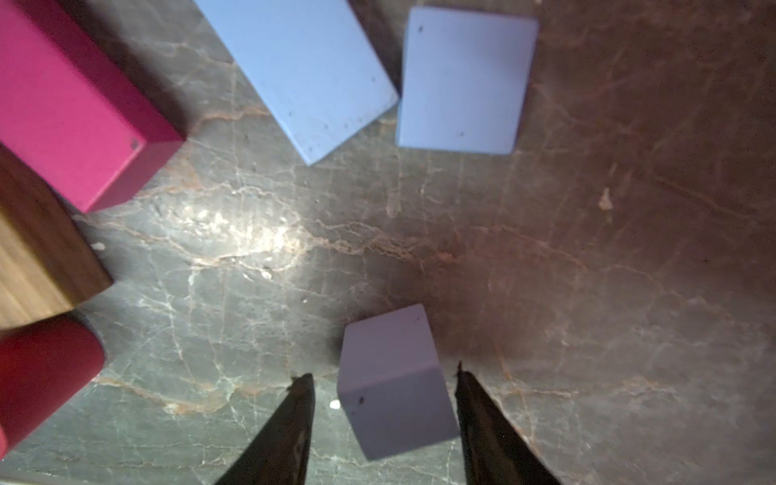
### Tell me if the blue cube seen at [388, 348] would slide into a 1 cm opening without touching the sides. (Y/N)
N

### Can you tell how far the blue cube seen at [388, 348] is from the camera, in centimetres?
8.3

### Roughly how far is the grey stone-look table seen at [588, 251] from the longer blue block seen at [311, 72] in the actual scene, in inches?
4.1

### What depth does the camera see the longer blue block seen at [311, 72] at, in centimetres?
6.4

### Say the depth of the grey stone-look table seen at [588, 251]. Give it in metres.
0.098

